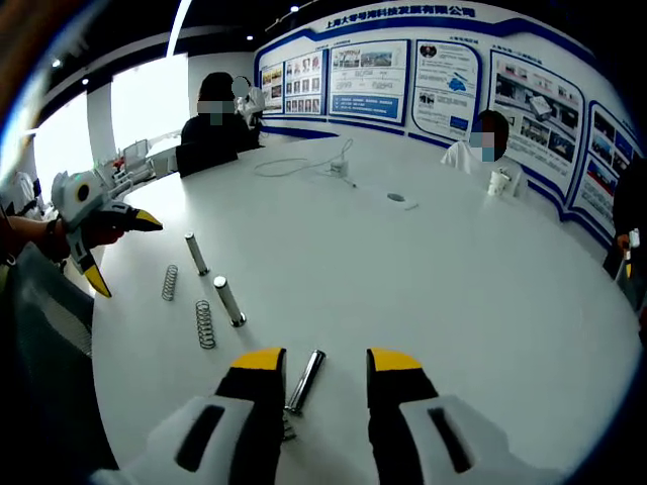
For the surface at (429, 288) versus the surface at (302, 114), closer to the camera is the surface at (429, 288).
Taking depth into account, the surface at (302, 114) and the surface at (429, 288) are 138.8 inches apart.
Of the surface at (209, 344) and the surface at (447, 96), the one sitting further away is the surface at (447, 96).
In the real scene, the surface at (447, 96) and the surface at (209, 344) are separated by 89.0 inches, point to point.
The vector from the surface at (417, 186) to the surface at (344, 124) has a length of 96.5 inches.
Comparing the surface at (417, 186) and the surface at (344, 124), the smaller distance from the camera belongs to the surface at (417, 186).
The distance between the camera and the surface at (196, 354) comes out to 6.1 inches.
